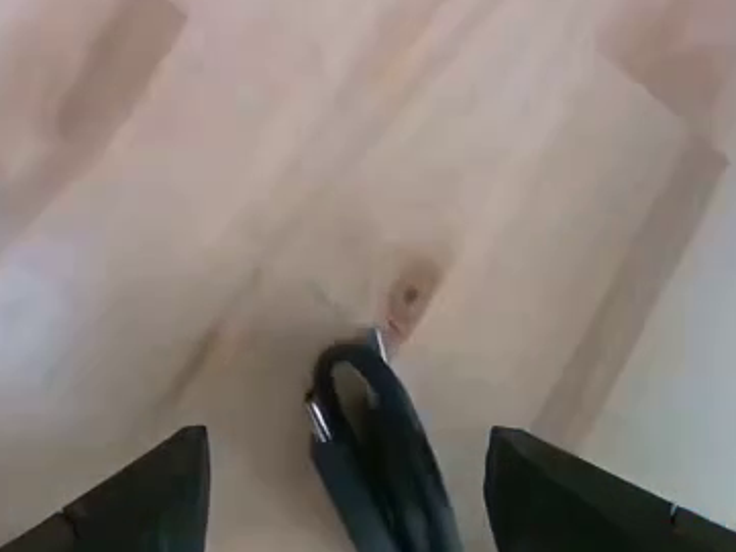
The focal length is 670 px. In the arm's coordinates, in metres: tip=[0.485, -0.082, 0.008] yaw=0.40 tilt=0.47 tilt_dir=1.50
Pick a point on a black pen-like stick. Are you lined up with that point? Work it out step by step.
Black pen-like stick: at (388, 485)
Going straight down, the gripper lands at: (348, 458)
Error right in the picture ≈ 0.007 m
Error up in the picture ≈ -0.005 m
Picture right, in the arm's axes = (cos(yaw), sin(yaw)) = (cos(0.40), sin(0.40)) = (0.921, 0.389)
Picture up, in the arm's axes = (-sin(yaw), cos(yaw)) = (-0.389, 0.921)
Move = error right × picture right + error up × picture up = 0.007 × (0.921, 0.389) + (-0.005) × (-0.389, 0.921) = (0.008, -0.002) m
New position = tip + move = (0.485, -0.082) + (0.008, -0.002) = (0.493, -0.084) m
Distance to move = √(0.008² + (-0.002)²) = 0.008 m
Lined up (within 0.02 m)? 0.008 < 0.02, so yes
